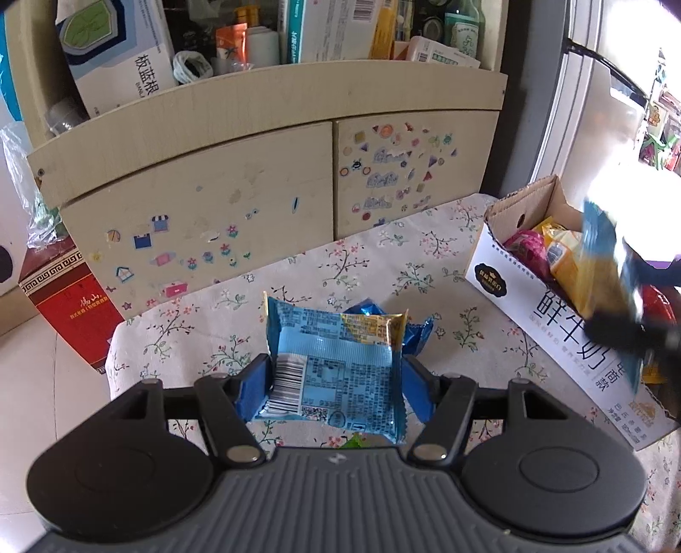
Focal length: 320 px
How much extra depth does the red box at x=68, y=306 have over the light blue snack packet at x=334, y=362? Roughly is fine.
10 in more distance.
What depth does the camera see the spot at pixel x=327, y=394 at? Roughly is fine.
It's 5 in away.
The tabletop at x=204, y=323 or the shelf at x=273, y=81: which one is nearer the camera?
Closer: the shelf
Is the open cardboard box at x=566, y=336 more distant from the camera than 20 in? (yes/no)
No.
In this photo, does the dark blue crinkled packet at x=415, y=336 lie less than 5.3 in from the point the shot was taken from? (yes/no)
No.
